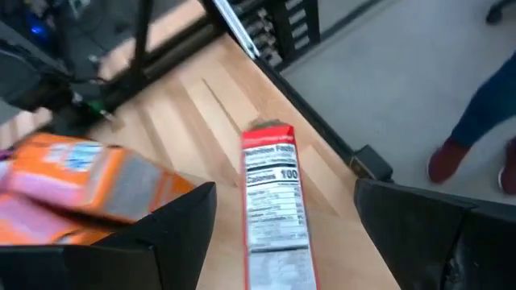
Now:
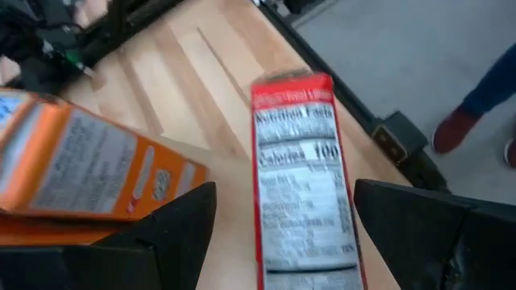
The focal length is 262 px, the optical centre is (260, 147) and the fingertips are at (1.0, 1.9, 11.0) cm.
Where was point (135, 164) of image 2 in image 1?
[160, 187]
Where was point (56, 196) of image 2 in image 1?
[115, 205]
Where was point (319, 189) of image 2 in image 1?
[284, 198]
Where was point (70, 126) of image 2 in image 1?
[127, 163]
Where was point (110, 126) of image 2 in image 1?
[148, 163]
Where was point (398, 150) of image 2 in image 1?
[369, 176]
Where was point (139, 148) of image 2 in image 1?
[163, 177]
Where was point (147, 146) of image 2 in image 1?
[169, 176]
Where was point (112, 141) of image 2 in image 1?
[148, 172]
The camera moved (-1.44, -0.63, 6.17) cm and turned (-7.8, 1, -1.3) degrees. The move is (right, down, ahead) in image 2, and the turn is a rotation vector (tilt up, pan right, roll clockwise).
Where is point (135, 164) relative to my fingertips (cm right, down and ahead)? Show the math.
Match in image 1: (160, 187)
Lens distortion: small
Without the rotation = (160, 187) rotated by (7.8, -1, 1.3) degrees = (155, 149)
Shift in x = 155 - 135 = 20 px
Pixels from centre = 155 - 260 = -105 px
Depth = (focal length * move right - pixels from centre * move ahead) / shift = (262 * (-1.44) - (-105) * 6.17) / 20 = (-377.28 - (-647.85)) / 20 = 270.57 / 20 = 13.5 cm
Right of the camera = (x - centre x) * depth / focal length = (135 - 260) * 13.5 / 262 = -6.4 cm
Down from the camera = (y - centre y) * depth / focal length = (164 - 147) * 13.5 / 262 = 0.9 cm
Offset = (right, down, depth) - fingertips = (-6.4, 0.9, 13.5) - (1.0, 1.9, 11.0) = (-7.4, -1.0, 2.5) cm
Is that point where the fingertips would close? no
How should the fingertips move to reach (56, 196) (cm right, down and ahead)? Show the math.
Match in image 1: (115, 205)
Lens distortion: small
Without the rotation = (115, 205) rotated by (7.8, -1, 1.3) degrees = (111, 166)
Shift in x = 111 - 56 = 55 px
Pixels from centre = 111 - 260 = -149 px
Depth = (focal length * move right - pixels from centre * move ahead) / shift = (262 * (-1.44) - (-149) * 6.17) / 55 = (-377.28 - (-919.33)) / 55 = 542.05 / 55 = 9.9 cm
Right of the camera = (x - centre x) * depth / focal length = (56 - 260) * 9.9 / 262 = -7.7 cm
Down from the camera = (y - centre y) * depth / focal length = (196 - 147) * 9.9 / 262 = 1.9 cm
Offset = (right, down, depth) - fingertips = (-7.7, 1.9, 9.9) - (1.0, 1.9, 11.0) = (-8.7, 0.0, -1.1) cm
Is that point where the fingertips would close? no
